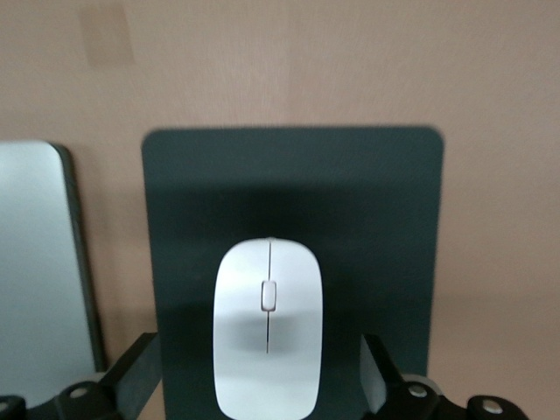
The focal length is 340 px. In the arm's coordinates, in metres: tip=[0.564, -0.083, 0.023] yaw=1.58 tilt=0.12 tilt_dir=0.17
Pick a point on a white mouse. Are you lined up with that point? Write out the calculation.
White mouse: pixel (269, 292)
Going straight down, the gripper lands at: (263, 315)
Error right in the picture ≈ 0.003 m
Error up in the picture ≈ 0.013 m
Picture right, in the arm's axes = (cos(yaw), sin(yaw)) = (cos(1.58), sin(1.58)) = (-0.009, 1.000)
Picture up, in the arm's axes = (-sin(yaw), cos(yaw)) = (-1.000, -0.009)
Move = error right × picture right + error up × picture up = 0.003 × (-0.009, 1.000) + 0.013 × (-1.000, -0.009) = (-0.013, 0.003) m
Target = tip + move = (0.564, -0.083) + (-0.013, 0.003) = (0.551, -0.080) m
Length of the move = √((-0.013)² + 0.003²) = 0.013 m
Lined up (within 0.02 m)? 0.013 < 0.02, so yes
